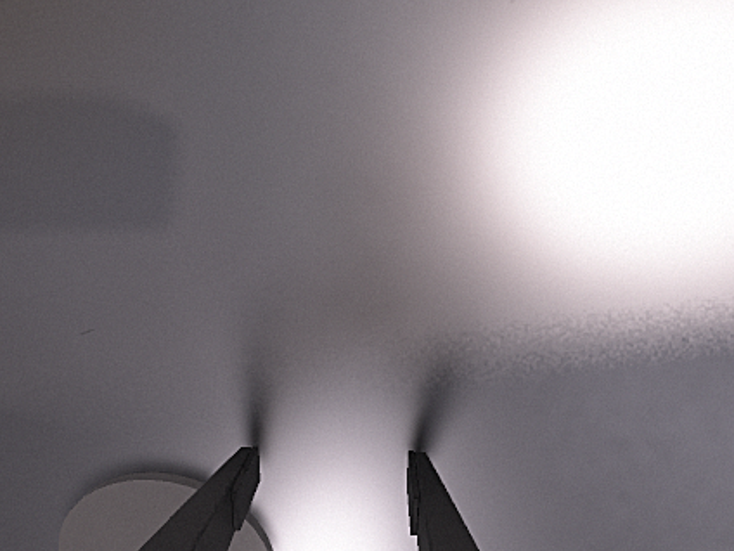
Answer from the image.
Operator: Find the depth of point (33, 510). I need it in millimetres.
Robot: Around 172 mm
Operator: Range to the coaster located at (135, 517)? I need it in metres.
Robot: Around 0.165 m
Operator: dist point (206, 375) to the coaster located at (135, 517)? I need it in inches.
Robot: Around 2.7 in
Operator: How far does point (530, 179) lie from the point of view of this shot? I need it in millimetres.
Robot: Around 125 mm
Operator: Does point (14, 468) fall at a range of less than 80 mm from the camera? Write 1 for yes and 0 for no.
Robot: 0
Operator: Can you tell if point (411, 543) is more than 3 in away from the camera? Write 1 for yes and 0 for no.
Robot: 1
